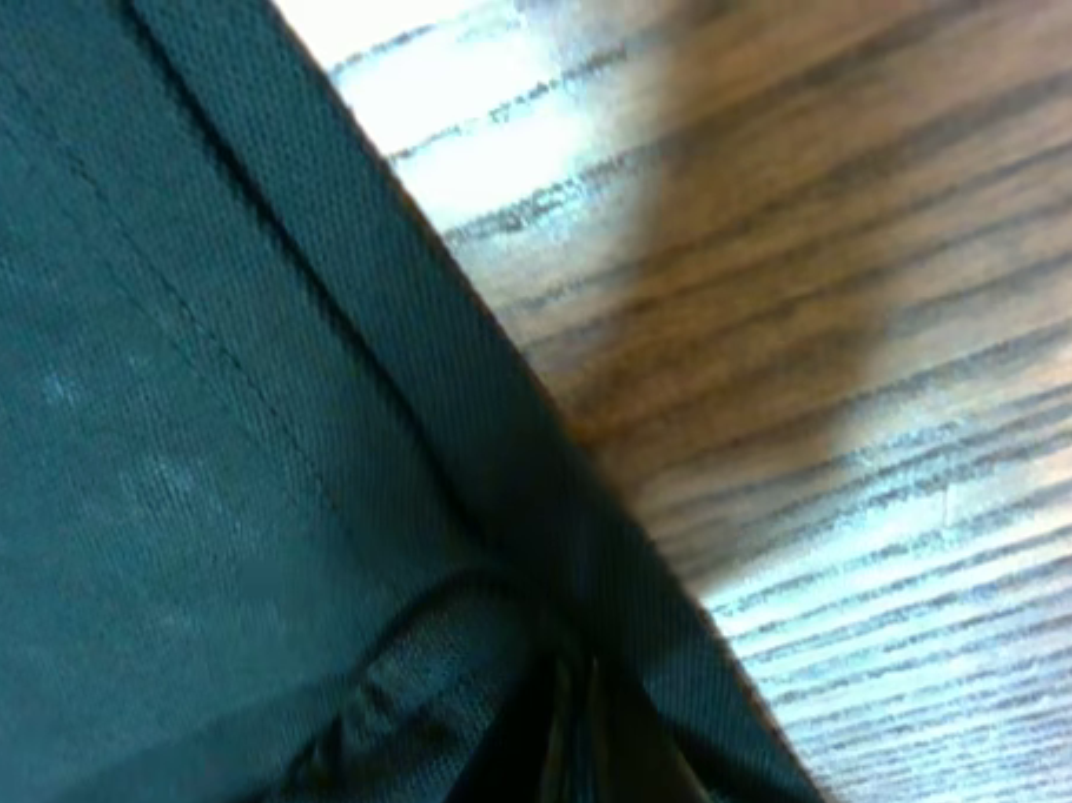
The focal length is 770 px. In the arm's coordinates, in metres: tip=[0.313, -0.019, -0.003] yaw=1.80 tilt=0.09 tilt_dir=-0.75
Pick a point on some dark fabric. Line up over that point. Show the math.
Dark fabric: pixel (201, 443)
Where the gripper would land: (577, 659)
Offset right in the picture ≈ -0.044 m
Offset up in the picture ≈ 0.031 m
Picture right, in the arm's axes = (cos(yaw), sin(yaw)) = (cos(1.80), sin(1.80)) = (-0.227, 0.974)
Picture up, in the arm's axes = (-sin(yaw), cos(yaw)) = (-0.974, -0.227)
Move = offset right × picture right + offset up × picture up = -0.044 × (-0.227, 0.974) + 0.031 × (-0.974, -0.227) = (-0.020, -0.050) m
New position = tip + move = (0.313, -0.019) + (-0.020, -0.050) = (0.293, -0.069) m
Length of the move = √((-0.020)² + (-0.050)²) = 0.054 m
Lined up already (within 0.02 m)? 0.054 ≥ 0.02, so no
